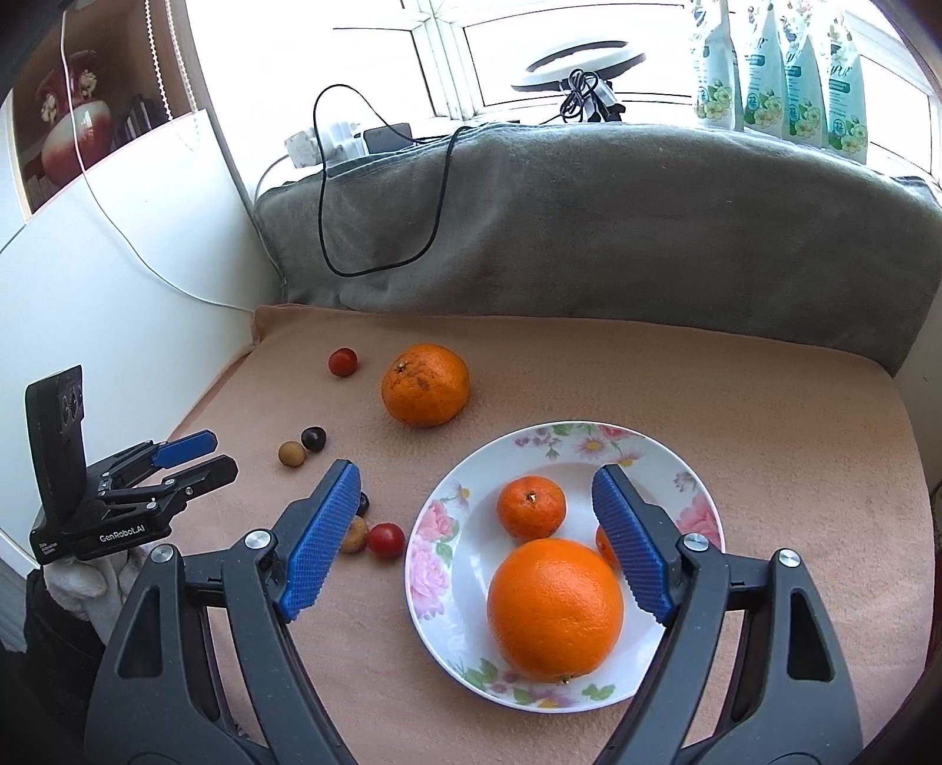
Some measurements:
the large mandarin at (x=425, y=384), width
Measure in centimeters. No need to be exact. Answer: It's about 7cm across.
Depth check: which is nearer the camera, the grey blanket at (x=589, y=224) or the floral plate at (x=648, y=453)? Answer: Pretty sure it's the floral plate.
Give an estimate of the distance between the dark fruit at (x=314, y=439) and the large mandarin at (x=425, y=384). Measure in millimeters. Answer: Estimated: 127mm.
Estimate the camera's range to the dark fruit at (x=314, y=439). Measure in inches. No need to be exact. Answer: The dark fruit at (x=314, y=439) sits about 12in away.
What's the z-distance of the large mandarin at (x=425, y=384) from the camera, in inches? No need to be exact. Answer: 11in.
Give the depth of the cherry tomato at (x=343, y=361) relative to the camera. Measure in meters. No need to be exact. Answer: The depth is 0.37m.
